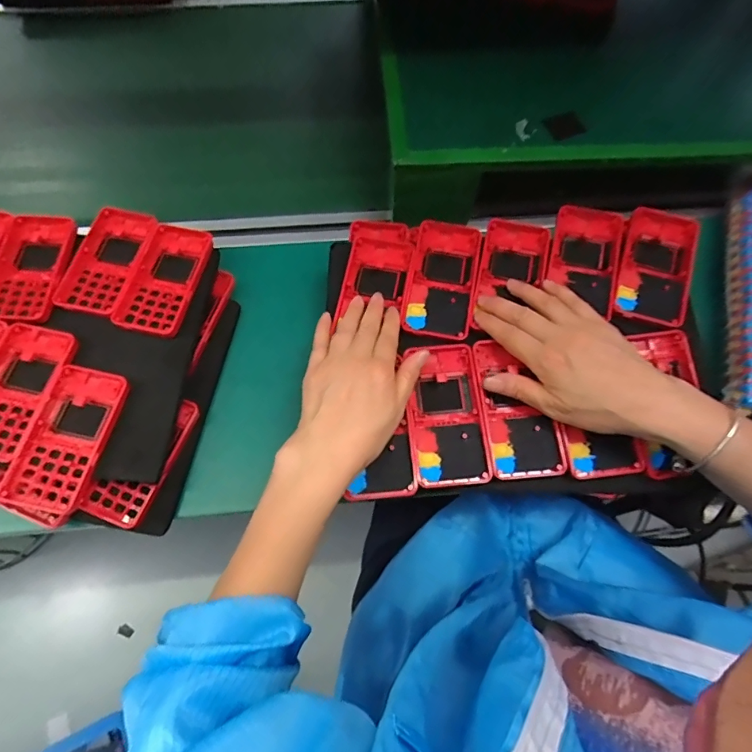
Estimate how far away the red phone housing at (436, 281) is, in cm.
44.6
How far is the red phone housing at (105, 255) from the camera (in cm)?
47.3
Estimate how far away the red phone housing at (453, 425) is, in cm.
39.6
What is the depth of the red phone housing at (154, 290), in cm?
46.5
